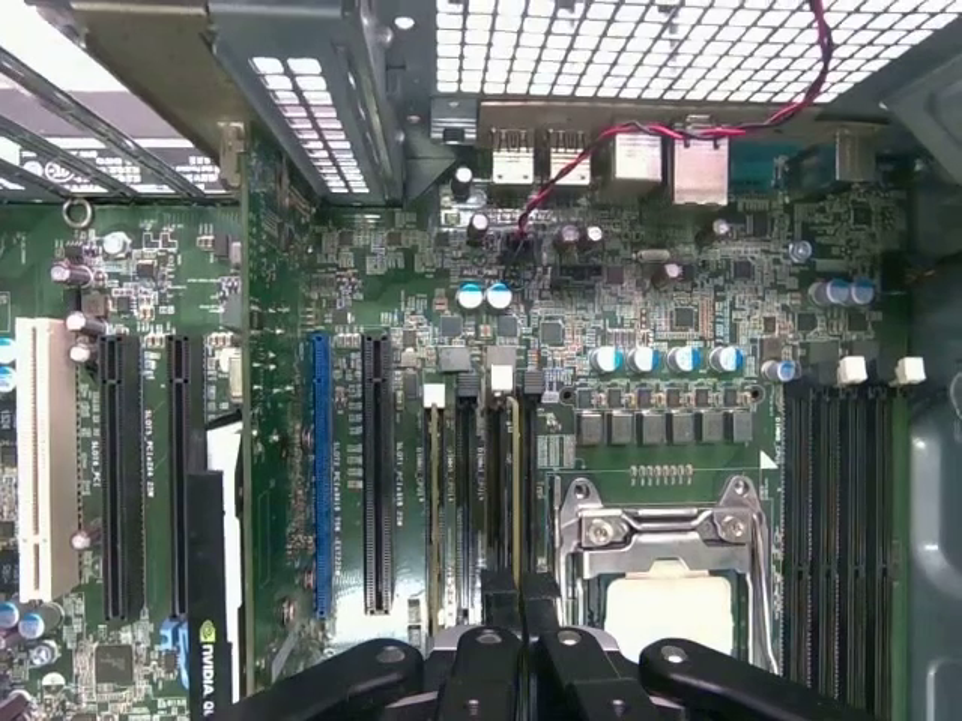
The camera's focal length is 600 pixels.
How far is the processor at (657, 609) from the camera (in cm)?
20.5
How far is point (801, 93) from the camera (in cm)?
16.2
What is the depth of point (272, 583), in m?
0.141
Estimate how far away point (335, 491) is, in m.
0.198
